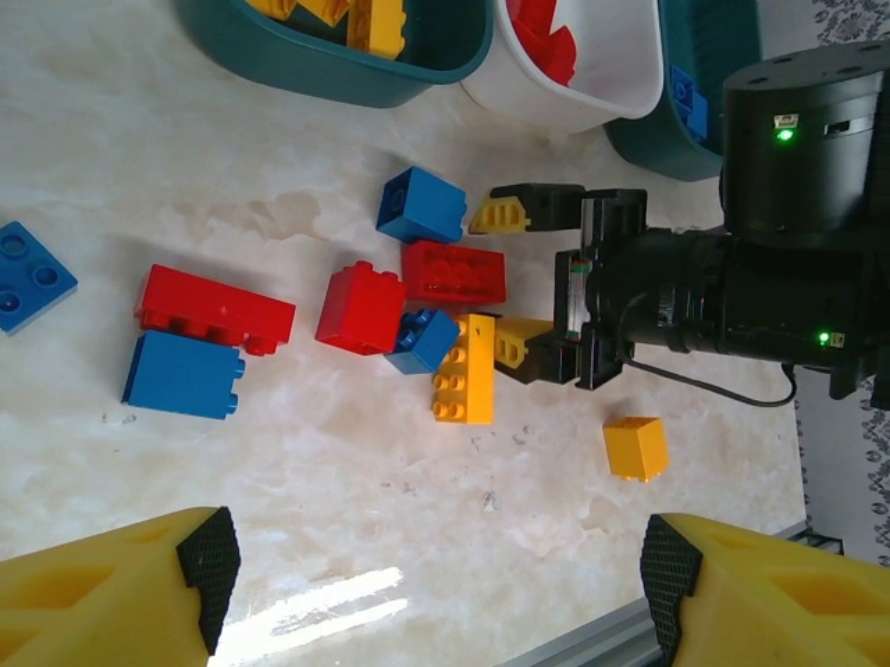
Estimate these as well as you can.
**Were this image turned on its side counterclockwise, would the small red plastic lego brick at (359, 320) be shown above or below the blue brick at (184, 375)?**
above

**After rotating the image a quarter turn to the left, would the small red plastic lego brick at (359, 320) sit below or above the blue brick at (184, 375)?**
above

